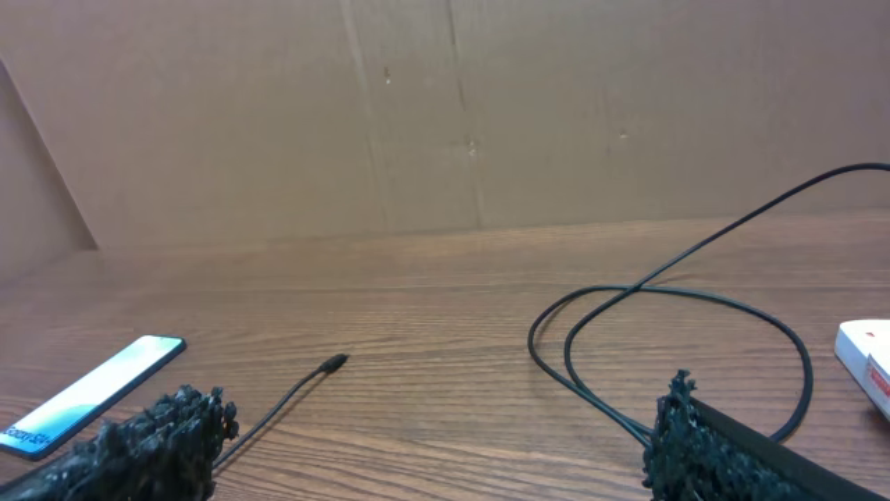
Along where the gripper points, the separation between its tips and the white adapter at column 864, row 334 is 18.7 centimeters.
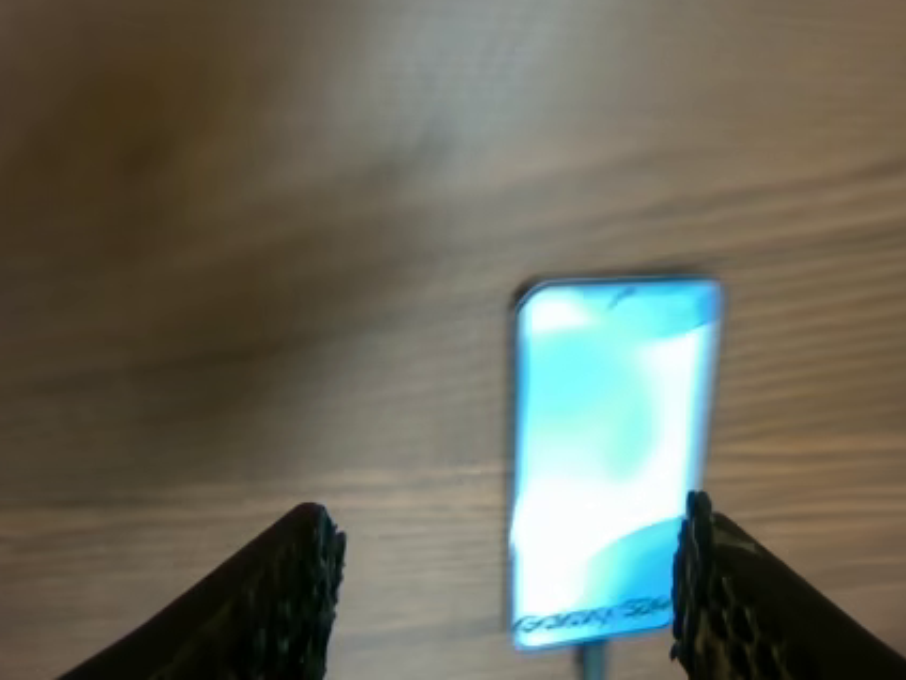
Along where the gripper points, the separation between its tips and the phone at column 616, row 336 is 15.0 centimeters.
